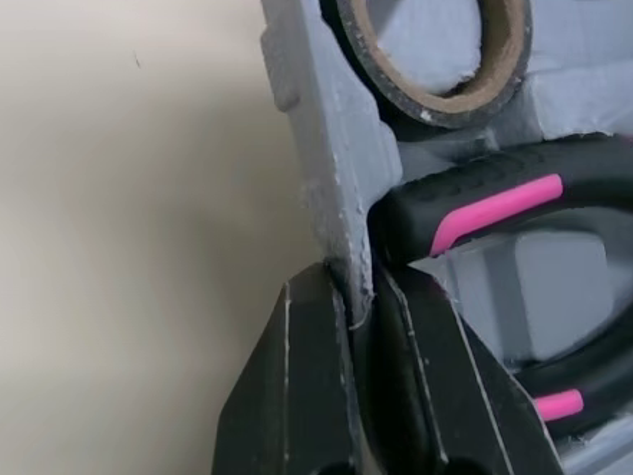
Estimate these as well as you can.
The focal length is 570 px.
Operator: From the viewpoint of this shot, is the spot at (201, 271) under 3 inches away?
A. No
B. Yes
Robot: A.
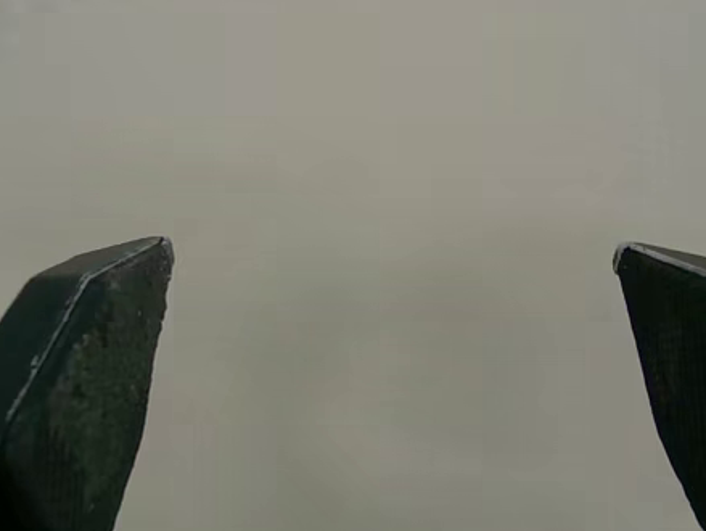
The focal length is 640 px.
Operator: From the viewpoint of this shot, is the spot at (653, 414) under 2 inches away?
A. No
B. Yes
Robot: A.
